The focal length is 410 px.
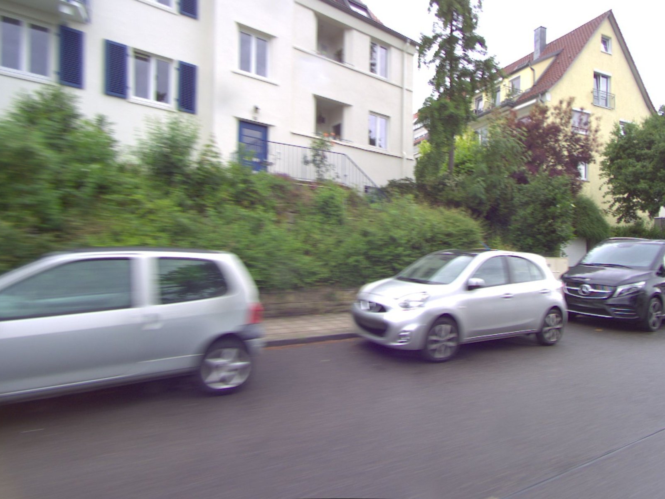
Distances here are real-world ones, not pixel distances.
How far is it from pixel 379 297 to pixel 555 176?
414 inches

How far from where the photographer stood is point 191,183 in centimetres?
930

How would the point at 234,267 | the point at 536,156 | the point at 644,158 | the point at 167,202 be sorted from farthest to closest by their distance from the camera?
the point at 644,158, the point at 536,156, the point at 167,202, the point at 234,267

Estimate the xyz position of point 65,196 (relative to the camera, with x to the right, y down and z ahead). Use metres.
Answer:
(-4.95, -0.94, 7.76)

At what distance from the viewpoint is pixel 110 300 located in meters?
3.79

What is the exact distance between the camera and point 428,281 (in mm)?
5756

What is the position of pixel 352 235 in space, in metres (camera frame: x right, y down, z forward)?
(0.46, -0.31, 9.29)

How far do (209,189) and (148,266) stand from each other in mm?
5699

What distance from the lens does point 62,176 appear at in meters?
7.72

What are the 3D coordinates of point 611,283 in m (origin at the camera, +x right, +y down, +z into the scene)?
(5.68, 0.66, 8.15)

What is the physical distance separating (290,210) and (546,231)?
335 inches

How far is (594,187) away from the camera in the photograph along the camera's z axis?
86.4 feet

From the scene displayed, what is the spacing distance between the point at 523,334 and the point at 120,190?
8.01 metres

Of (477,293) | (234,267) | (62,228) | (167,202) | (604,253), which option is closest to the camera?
(234,267)

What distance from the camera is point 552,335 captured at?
6.85 metres

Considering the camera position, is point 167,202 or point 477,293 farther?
point 167,202

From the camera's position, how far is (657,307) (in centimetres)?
842

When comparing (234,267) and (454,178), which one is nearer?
(234,267)

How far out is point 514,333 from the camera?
7112mm

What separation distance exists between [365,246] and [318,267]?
1.25 metres

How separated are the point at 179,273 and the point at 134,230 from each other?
9.40 feet

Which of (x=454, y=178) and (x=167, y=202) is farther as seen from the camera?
(x=454, y=178)

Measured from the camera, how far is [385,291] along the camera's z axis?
5732 mm
